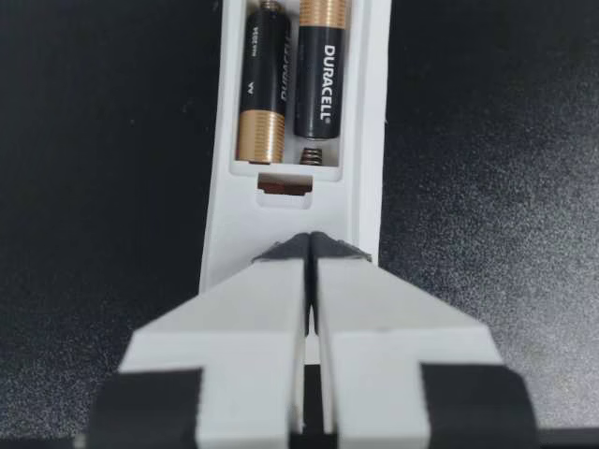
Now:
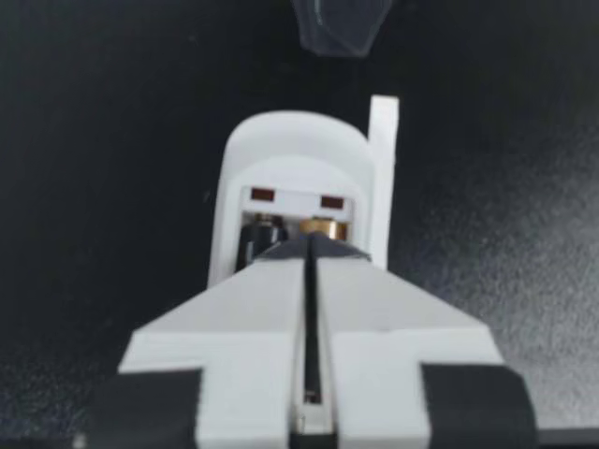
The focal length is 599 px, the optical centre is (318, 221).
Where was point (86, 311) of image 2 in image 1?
[109, 110]
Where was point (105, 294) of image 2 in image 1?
[125, 95]
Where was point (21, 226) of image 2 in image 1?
[45, 36]
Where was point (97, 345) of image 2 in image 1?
[121, 141]
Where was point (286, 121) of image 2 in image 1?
out of view
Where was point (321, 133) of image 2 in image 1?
out of view
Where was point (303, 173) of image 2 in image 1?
out of view
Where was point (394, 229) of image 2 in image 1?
[394, 28]
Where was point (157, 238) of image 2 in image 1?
[171, 43]
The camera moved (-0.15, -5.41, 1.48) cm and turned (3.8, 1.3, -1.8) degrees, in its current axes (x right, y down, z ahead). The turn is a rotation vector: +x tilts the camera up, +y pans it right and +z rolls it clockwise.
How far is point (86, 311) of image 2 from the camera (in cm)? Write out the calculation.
In image 1: (109, 110)
Lens distortion: small
Without the rotation = (109, 110) rotated by (-3.8, -1.3, 1.8) degrees = (99, 143)
Disparity in y = 143 − 311 = -168 px
Pixels from centre = 143 − 221 = -78 px
Depth = (focal length × move down − pixels from centre × move ahead) / disparity = (599 × (-5.41) − (-78) × 1.48) / (-168) = (-3240.59 − (-115.44)) / (-168) = -3125.15 / (-168) = 18.6 cm
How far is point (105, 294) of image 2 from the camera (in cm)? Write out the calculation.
In image 1: (125, 95)
Lens distortion: small
Without the rotation = (125, 95) rotated by (-3.8, -1.3, 1.8) degrees = (116, 129)
Disparity in y = 129 − 294 = -165 px
Pixels from centre = 129 − 221 = -92 px
Depth = (focal length × move down − pixels from centre × move ahead) / disparity = (599 × (-5.41) − (-92) × 1.48) / (-165) = (-3240.59 − (-136.16)) / (-165) = -3104.43 / (-165) = 18.8 cm
